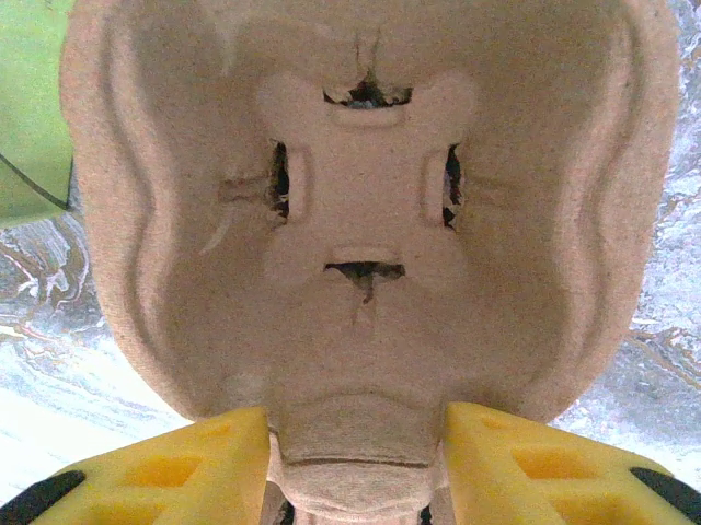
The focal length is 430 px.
The real-world distance between the surface at x=43, y=415 and the surface at x=397, y=489 is approximately 17.0 cm.
The surface at x=310, y=304 sits 10.5 cm from the camera.
The surface at x=485, y=389 and the surface at x=43, y=415 differ in depth, and the closer of them is the surface at x=485, y=389.
The distance of the surface at x=458, y=225 from the surface at x=310, y=304 is about 4.5 cm.
The camera sees the surface at x=458, y=225 at a depth of 11.4 cm.
The distance between the lens and the surface at x=397, y=489 is 8.3 cm.
The surface at x=527, y=79 sits 8.4 cm from the camera.
